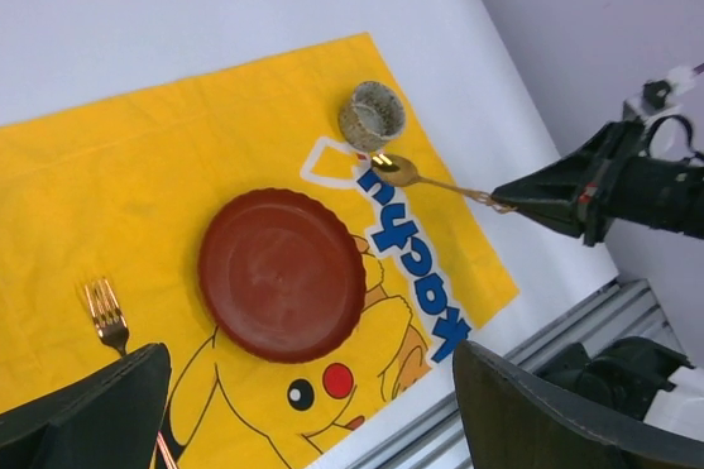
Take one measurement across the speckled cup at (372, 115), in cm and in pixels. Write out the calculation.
Physical size: about 8.1 cm
Edge pixels: (347, 141), (394, 94)
Size in the image = sqrt((394 - 347)^2 + (141 - 94)^2) = 66 px
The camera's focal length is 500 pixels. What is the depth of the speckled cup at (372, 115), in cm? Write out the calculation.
Distance from the camera = focal length * physical size / size in the image = 500 * 8.1 / 66 = 61.4 cm
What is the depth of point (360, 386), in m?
0.50
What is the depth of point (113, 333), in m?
0.41
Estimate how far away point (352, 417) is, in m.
0.49
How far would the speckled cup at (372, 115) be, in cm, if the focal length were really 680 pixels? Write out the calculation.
Distance from the camera = focal length * physical size / size in the image = 680 * 8.1 / 66 = 83.5 cm
